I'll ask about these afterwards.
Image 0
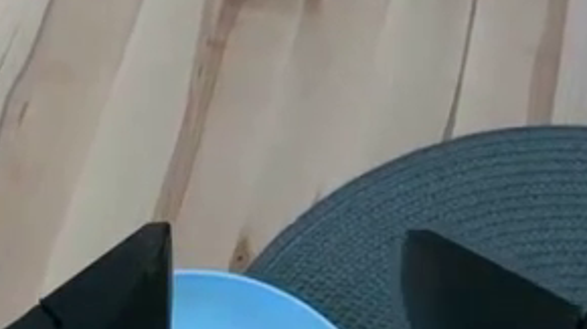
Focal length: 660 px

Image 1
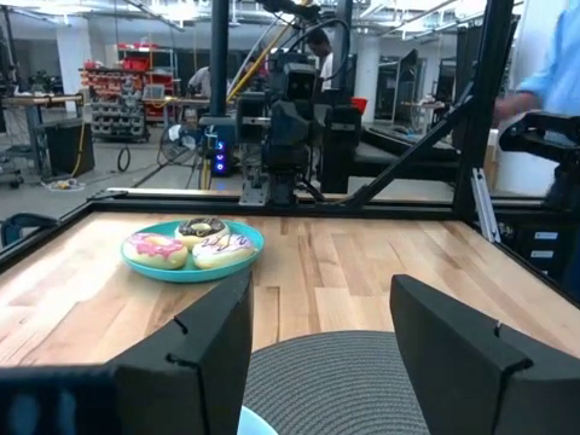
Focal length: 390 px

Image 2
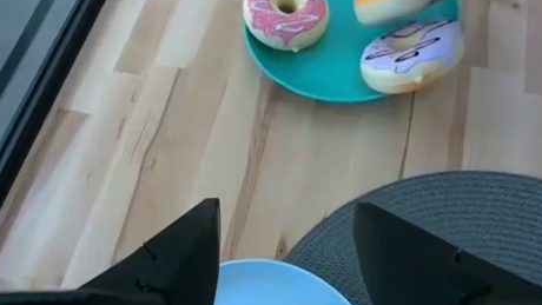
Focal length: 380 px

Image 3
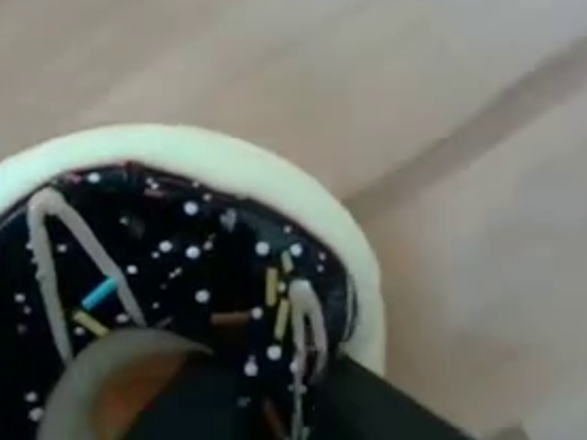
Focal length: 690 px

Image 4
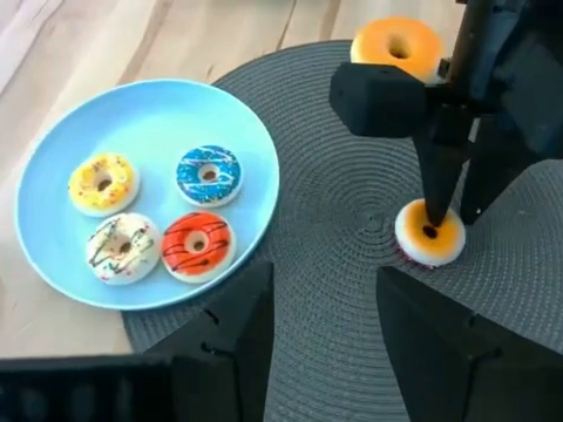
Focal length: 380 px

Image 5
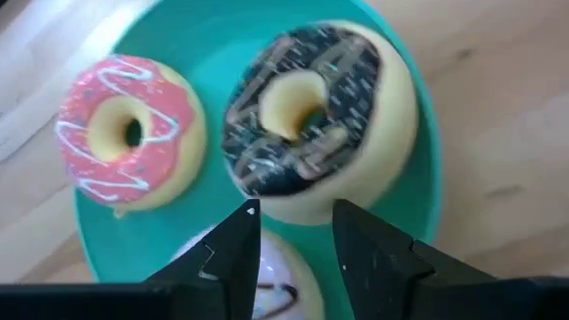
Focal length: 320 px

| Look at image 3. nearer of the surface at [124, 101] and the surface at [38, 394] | surface at [38, 394] |
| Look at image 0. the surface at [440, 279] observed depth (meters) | 0.094 |
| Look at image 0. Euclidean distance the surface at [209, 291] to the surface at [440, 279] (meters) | 0.208 |
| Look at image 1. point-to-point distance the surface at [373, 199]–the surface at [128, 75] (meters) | 4.120 |
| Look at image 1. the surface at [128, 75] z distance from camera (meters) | 4.093 |
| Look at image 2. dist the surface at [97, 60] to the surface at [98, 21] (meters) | 0.055 |
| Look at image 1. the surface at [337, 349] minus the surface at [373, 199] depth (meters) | -0.354 |
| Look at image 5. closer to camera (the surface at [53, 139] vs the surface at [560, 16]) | surface at [560, 16] |
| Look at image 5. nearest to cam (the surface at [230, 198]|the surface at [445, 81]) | surface at [445, 81] |
